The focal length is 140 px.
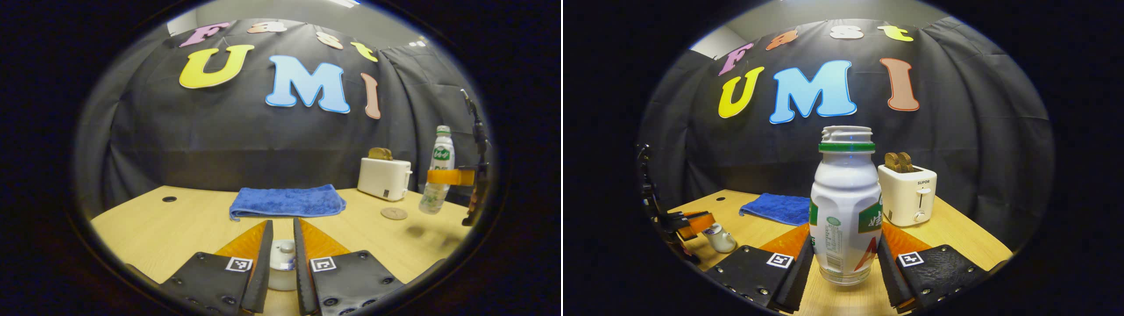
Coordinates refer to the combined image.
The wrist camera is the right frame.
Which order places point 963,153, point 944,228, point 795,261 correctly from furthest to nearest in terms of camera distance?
1. point 963,153
2. point 944,228
3. point 795,261

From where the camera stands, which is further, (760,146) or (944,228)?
(760,146)

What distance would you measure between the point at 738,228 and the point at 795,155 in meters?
0.380

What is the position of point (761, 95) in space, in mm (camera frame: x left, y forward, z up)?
(388, 501, 352)

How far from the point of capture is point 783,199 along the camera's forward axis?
1.501 feet

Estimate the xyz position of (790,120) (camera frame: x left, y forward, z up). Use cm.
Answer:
(21.3, 50.4, 18.2)

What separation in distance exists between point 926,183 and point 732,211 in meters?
0.644

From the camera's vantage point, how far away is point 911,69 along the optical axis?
0.478m

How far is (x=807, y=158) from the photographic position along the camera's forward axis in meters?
0.536

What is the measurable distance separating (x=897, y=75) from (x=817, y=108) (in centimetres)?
39.8

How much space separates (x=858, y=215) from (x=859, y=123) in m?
0.483

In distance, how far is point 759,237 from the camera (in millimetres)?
256

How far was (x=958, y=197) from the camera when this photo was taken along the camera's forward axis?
49.9 centimetres

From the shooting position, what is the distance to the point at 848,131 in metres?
0.086

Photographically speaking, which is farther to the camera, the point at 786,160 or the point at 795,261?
the point at 786,160

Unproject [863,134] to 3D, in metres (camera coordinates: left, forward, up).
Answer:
(-0.012, 0.087, 0.019)

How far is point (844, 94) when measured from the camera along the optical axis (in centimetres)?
49.0

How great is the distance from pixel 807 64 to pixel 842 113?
343mm

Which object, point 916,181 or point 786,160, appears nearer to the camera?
point 916,181

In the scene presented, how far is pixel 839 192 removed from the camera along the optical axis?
8.1 centimetres

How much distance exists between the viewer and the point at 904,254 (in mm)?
65

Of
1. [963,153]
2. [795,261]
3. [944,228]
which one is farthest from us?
[963,153]

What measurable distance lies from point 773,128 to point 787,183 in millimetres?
272
